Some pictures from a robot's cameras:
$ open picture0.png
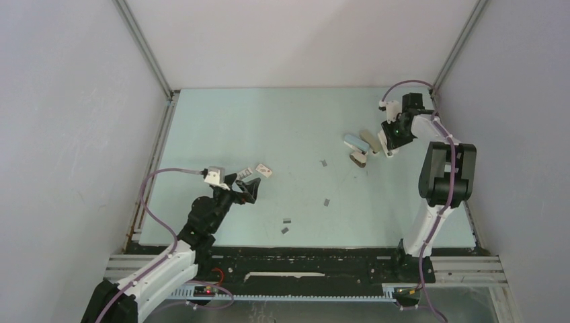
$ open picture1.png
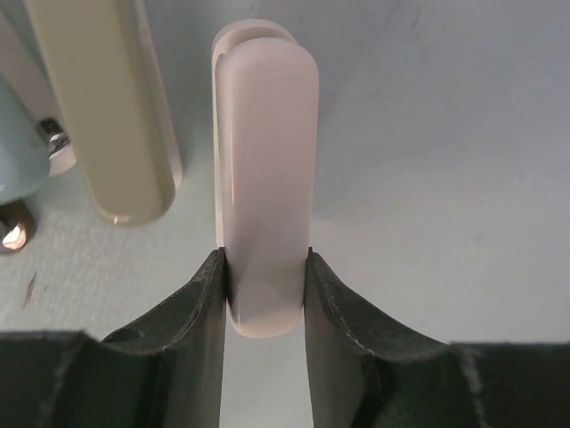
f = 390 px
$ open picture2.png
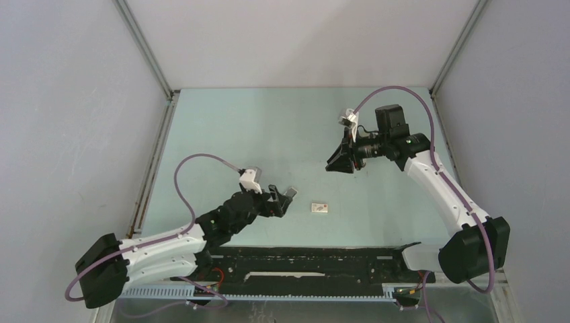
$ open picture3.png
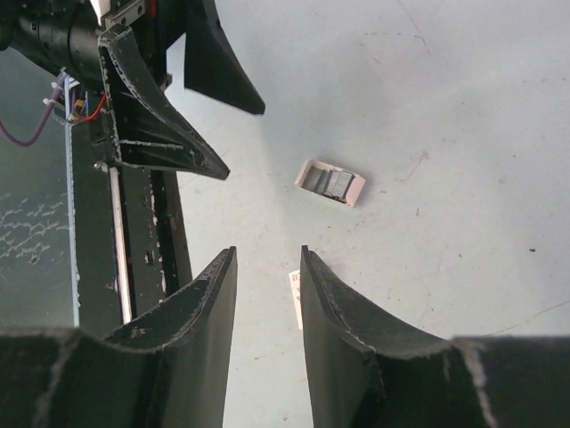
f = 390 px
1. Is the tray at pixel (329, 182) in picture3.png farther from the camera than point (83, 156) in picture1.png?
Yes.
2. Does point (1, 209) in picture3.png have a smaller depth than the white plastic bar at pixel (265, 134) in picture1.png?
No.
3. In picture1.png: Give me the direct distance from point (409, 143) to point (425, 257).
2.7 inches.
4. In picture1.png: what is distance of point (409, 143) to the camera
7.3 inches.
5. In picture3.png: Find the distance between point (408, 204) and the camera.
14.5 inches.
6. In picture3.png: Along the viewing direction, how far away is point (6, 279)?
19.4 inches.
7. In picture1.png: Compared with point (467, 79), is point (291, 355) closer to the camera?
No.
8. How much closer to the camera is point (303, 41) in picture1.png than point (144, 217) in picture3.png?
11.7 inches.
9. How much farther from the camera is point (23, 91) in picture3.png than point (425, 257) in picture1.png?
14.8 inches.
